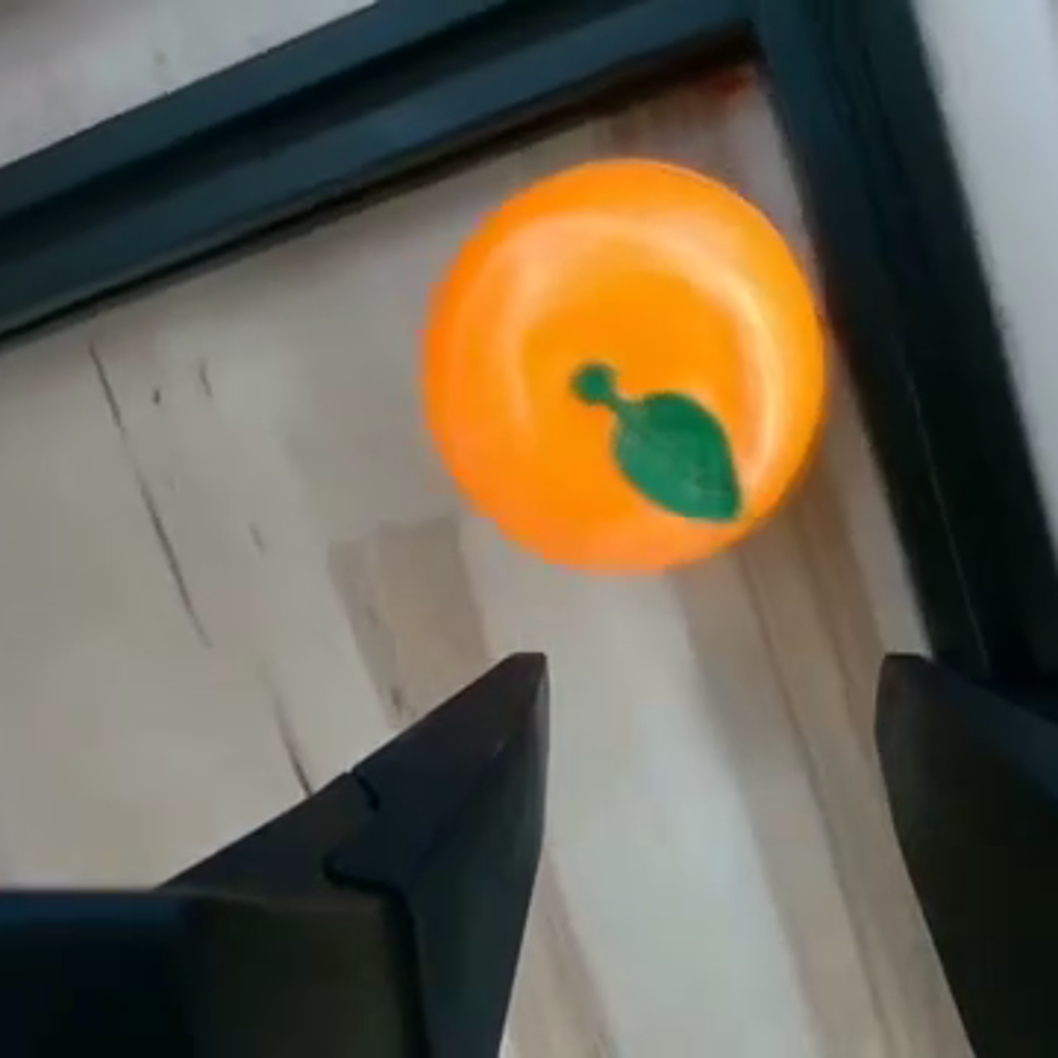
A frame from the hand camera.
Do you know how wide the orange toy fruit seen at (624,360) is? ~48 mm.
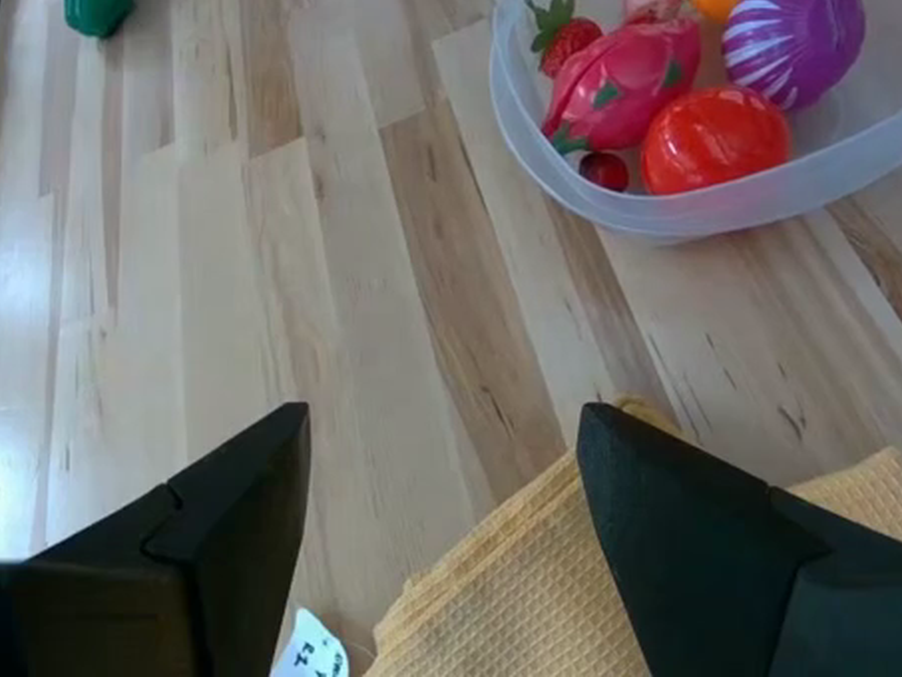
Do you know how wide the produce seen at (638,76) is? ~42 mm.
